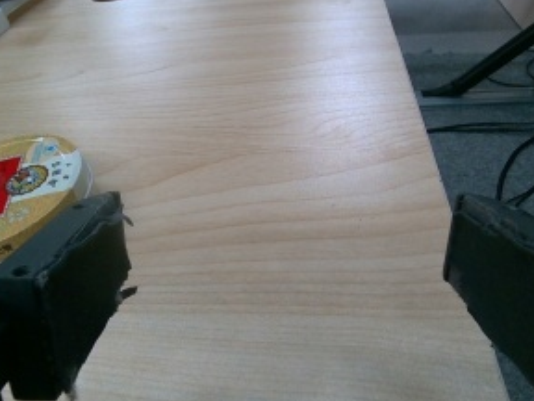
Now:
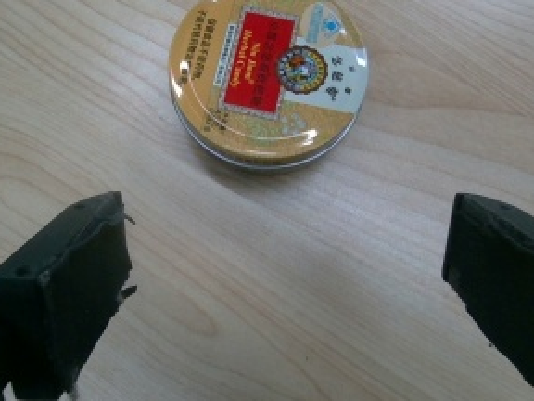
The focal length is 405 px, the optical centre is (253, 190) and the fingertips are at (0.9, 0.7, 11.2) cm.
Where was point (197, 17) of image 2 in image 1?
out of view
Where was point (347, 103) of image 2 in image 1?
[65, 184]
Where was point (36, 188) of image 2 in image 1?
out of view
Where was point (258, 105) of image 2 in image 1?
out of view
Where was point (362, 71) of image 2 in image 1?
[77, 162]
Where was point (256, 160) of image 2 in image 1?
out of view
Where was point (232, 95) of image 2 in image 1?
out of view
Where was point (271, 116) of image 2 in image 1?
out of view
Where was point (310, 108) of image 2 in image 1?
[34, 199]
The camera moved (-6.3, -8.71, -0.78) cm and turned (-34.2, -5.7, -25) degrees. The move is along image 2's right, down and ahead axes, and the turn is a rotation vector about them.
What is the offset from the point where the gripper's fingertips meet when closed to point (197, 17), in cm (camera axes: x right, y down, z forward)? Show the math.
In image 1: out of view, so can't triangulate
Depth ~ 14.1 cm
Right of the camera = (x - centre x) * depth / focal length = (197 - 253) * 14.1 / 405 = -1.9 cm
Down from the camera = (y - centre y) * depth / focal length = (17 - 190) * 14.1 / 405 = -6.0 cm
Offset = (right, down, depth) - fingertips = (-1.9, -6.0, 14.1) - (0.9, 0.7, 11.2) = (-2.8, -6.7, 2.9) cm
Between the fingers? no
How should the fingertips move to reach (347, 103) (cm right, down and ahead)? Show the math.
In image 1: (65, 184)
Lens distortion: small
Corrected for the turn = (65, 184) rotated by (34.2, 5.7, 25) degrees = (152, -179)
Parallax in y = -179 - 103 = -282 px
Pixels from centre = -179 - 190 = -369 px
Depth = (focal length * move down - pixels from centre * move ahead) / parallax = (405 * (-8.71) - (-369) * (-0.78)) / (-282) = (-3527.55 - 287.82) / (-282) = -3815.37 / (-282) = 13.5 cm
Right of the camera = (x - centre x) * depth / focal length = (347 - 253) * 13.5 / 405 = 3.1 cm
Down from the camera = (y - centre y) * depth / focal length = (103 - 190) * 13.5 / 405 = -2.9 cm
Offset = (right, down, depth) - fingertips = (3.1, -2.9, 13.5) - (0.9, 0.7, 11.2) = (2.2, -3.6, 2.3) cm
Between the fingers? no
